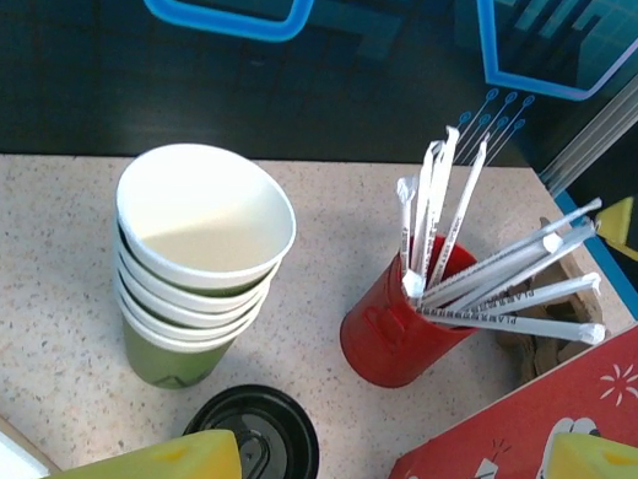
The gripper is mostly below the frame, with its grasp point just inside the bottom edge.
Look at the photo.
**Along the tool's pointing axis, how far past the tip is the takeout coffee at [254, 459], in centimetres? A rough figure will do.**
Roughly 16 cm

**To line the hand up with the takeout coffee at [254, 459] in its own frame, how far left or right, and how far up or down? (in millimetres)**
Left: 92 mm, down: 177 mm

